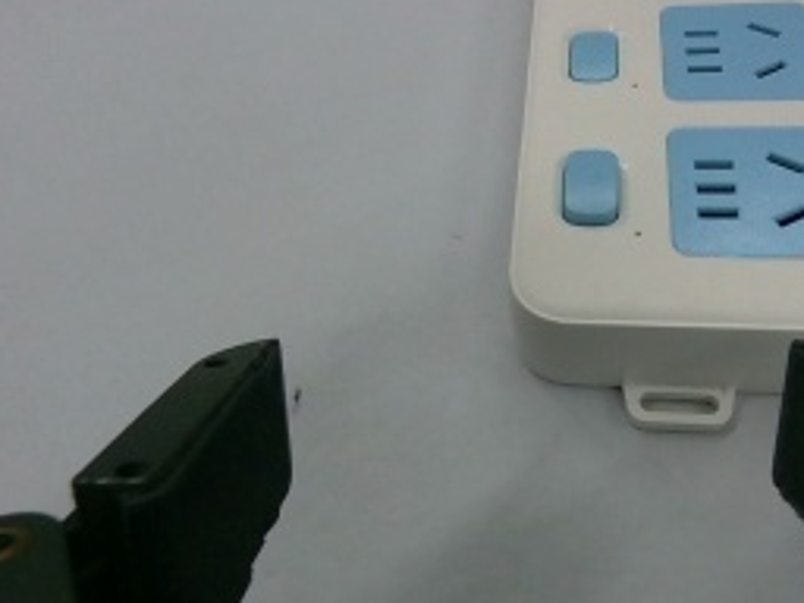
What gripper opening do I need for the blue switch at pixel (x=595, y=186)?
About 1.2 cm
